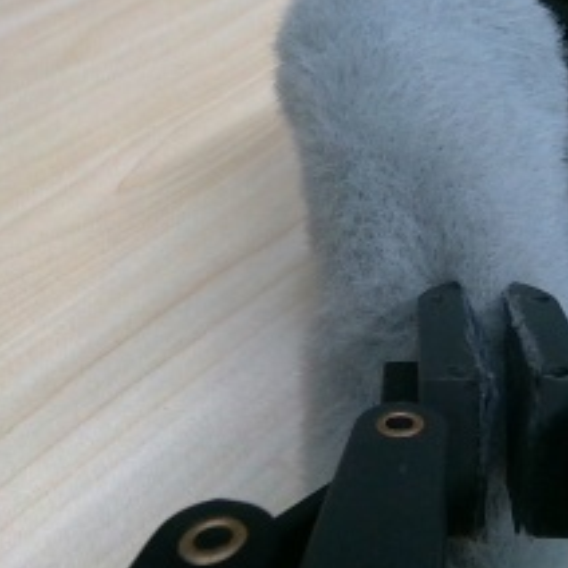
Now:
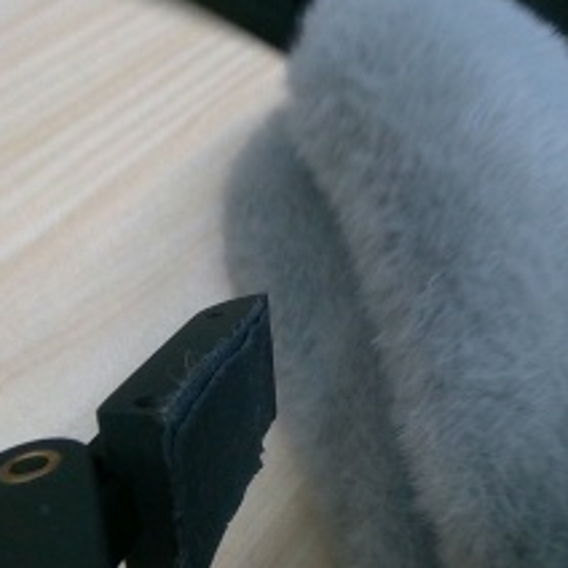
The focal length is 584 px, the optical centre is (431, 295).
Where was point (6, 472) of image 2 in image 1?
on the gripper
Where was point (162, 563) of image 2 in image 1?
on the gripper
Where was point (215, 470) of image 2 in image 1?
on the gripper
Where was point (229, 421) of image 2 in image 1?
on the gripper
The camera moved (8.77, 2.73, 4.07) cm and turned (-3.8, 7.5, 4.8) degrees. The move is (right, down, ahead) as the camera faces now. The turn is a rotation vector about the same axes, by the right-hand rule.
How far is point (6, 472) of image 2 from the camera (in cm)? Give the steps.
Match in image 1: it moves with the camera, so can't triangulate
Estimated depth: about 6.1 cm
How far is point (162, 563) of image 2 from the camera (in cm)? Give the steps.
Match in image 1: it moves with the camera, so can't triangulate
Estimated depth: about 6.5 cm
